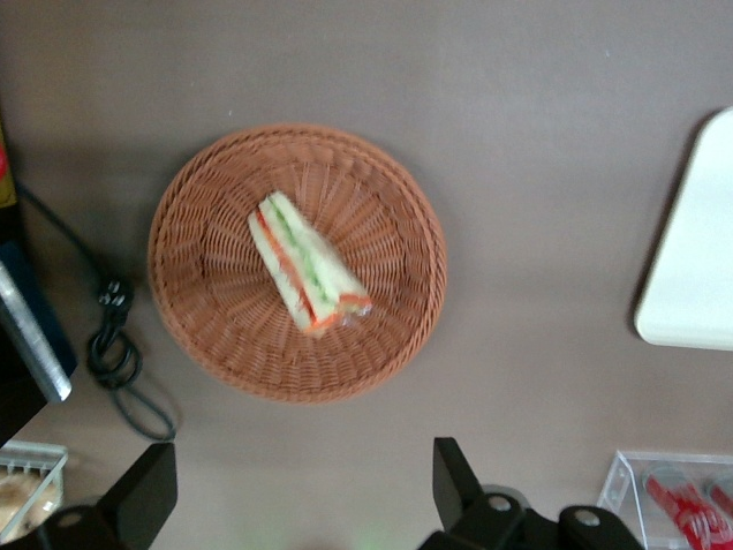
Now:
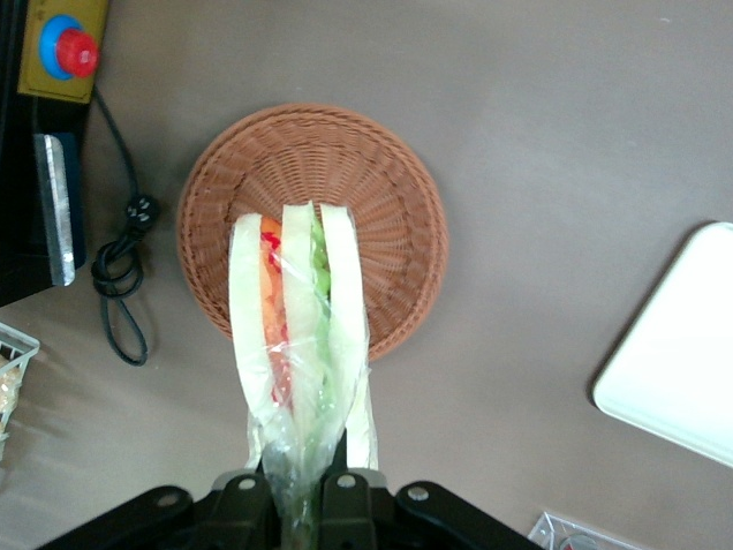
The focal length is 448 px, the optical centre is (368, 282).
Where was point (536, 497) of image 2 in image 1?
[606, 441]
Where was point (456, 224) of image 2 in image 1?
[443, 201]
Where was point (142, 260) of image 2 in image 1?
[134, 340]
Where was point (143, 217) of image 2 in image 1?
[118, 300]
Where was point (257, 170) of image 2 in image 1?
[217, 214]
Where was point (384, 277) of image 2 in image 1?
[386, 280]
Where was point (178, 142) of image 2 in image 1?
[124, 211]
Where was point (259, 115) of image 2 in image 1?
[197, 160]
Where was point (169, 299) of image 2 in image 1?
[176, 369]
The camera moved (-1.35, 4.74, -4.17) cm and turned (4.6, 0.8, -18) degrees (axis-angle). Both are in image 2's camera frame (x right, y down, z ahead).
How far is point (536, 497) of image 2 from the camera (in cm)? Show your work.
Match in image 1: (606, 441)
Lens distortion: small
Corrected for the turn = (606, 441) rotated by (-4.6, -0.8, 18) degrees = (539, 549)
Disparity in y = 549 − 497 = 52 px
Pixels from centre = 549 − 282 = 267 px
Depth = (focal length × move down − pixels from centre × move ahead) / disparity = (448 × 4.74 − 267 × (-4.17)) / 52 = (2123.52 − (-1113.39)) / 52 = 3236.91 / 52 = 62.2 cm
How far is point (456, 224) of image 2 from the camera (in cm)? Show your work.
Match in image 1: (443, 201)
Lens distortion: small
Corrected for the turn = (443, 201) rotated by (-4.6, -0.8, 18) degrees = (452, 263)
Disparity in y = 263 − 224 = 39 px
Pixels from centre = 263 − 282 = -19 px
Depth = (focal length × move down − pixels from centre × move ahead) / disparity = (448 × 4.74 − (-19) × (-4.17)) / 39 = (2123.52 − 79.23) / 39 = 2044.29 / 39 = 52.4 cm
